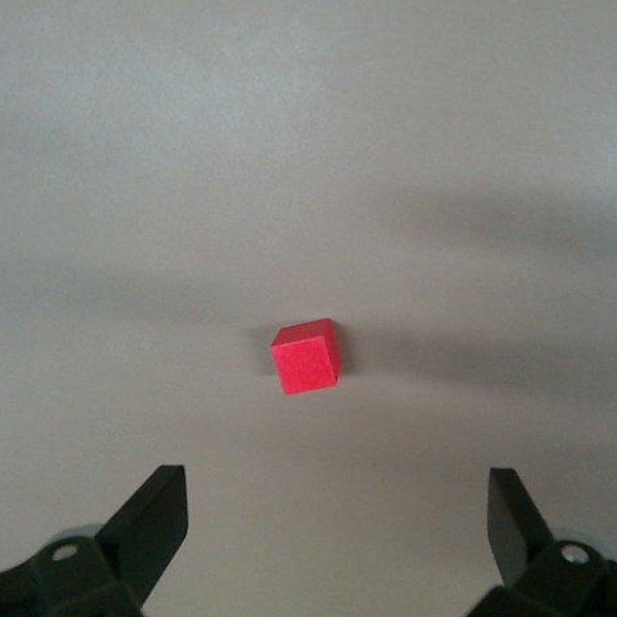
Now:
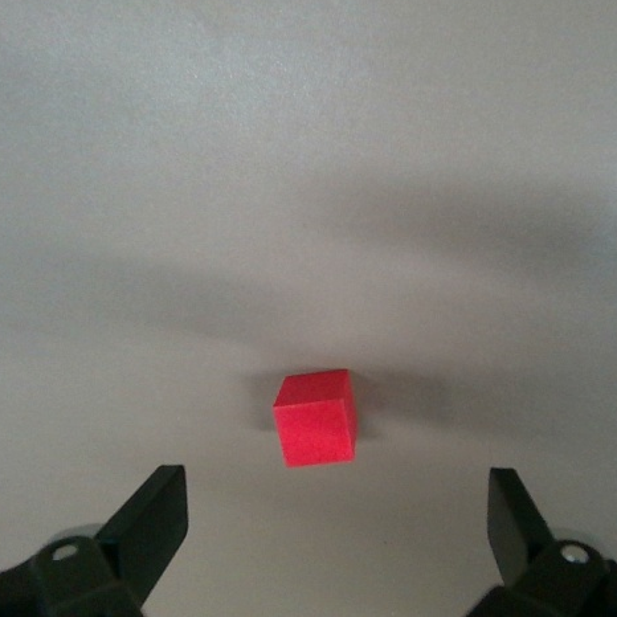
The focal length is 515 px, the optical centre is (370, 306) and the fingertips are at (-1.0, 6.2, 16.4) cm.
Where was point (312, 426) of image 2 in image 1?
[302, 359]
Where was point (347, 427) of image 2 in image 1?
[329, 358]
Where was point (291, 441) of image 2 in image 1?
[287, 372]
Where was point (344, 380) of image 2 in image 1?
[328, 326]
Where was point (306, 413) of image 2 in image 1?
[297, 350]
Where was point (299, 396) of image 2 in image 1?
[291, 338]
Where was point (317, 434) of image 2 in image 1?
[306, 366]
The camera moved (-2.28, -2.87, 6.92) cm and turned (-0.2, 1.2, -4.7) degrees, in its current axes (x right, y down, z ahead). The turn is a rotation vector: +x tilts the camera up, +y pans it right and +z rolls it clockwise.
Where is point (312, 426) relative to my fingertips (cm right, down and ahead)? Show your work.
In image 1: (302, 359)
Lens distortion: small
With the camera's turn undone = (302, 359) rotated by (0.2, -1.2, 4.7) degrees = (287, 351)
Parallax in y = 351 − 426 = -75 px
Pixels from centre = 351 − 306 = 45 px
Depth = (focal length × move down − pixels from centre × move ahead) ÷ parallax = (515 × (-2.87) − 45 × 6.92) ÷ (-75) = (-1478.05 − 311.4) ÷ (-75) = -1789.45 ÷ (-75) = 23.9 cm
Right of the camera = (x − centre x) × depth ÷ focal length = (312 − 370) × 23.9 ÷ 515 = -2.7 cm
Down from the camera = (y − centre y) × depth ÷ focal length = (426 − 306) × 23.9 ÷ 515 = 5.6 cm
From the fingertips = (right, down, depth) − fingertips = (-2.7, 5.6, 23.9) − (-1.0, 6.2, 16.4) = (-1.7, -0.6, 7.5) cm
Would the fingertips close on that exact spot? no
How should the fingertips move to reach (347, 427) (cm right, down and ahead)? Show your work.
In image 1: (329, 358)
Lens distortion: small
With the camera's turn undone = (329, 358) rotated by (0.2, -1.2, 4.7) degrees = (314, 352)
Parallax in y = 352 − 427 = -75 px
Pixels from centre = 352 − 306 = 46 px
Depth = (focal length × move down − pixels from centre × move ahead) ÷ parallax = (515 × (-2.87) − 46 × 6.92) ÷ (-75) = (-1478.05 − 318.32) ÷ (-75) = -1796.37 ÷ (-75) = 24.0 cm
Right of the camera = (x − centre x) × depth ÷ focal length = (347 − 370) × 24.0 ÷ 515 = -1.1 cm
Down from the camera = (y − centre y) × depth ÷ focal length = (427 − 306) × 24.0 ÷ 515 = 5.6 cm
From the fingertips = (right, down, depth) − fingertips = (-1.1, 5.6, 24.0) − (-1.0, 6.2, 16.4) = (-0.1, -0.6, 7.6) cm
Would the fingertips close on that exact spot? no
